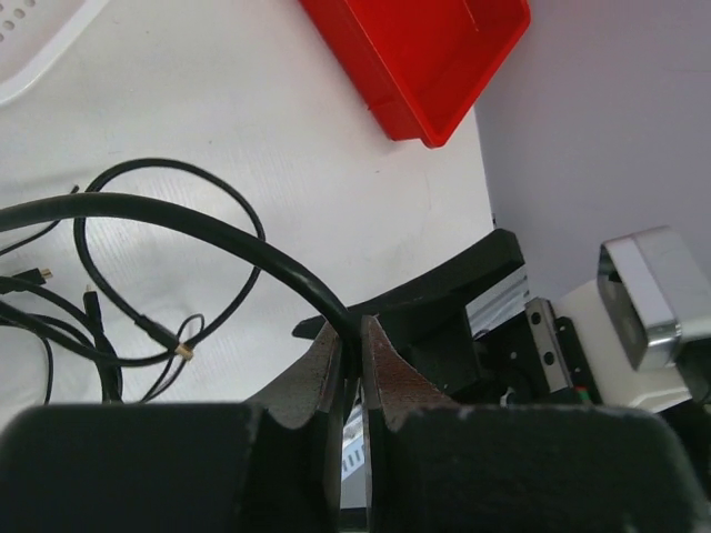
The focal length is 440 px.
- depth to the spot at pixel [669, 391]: 15.8 centimeters.
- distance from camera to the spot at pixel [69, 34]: 26.9 centimeters.
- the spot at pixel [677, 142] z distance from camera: 55.4 centimeters.
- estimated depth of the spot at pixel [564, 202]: 69.3 centimeters.
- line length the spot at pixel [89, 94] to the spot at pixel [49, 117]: 3.5 centimeters.
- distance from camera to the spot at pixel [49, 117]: 33.4 centimeters.
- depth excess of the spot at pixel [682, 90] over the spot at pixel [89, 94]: 18.2 centimeters.
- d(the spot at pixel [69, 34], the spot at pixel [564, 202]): 66.5 centimeters.
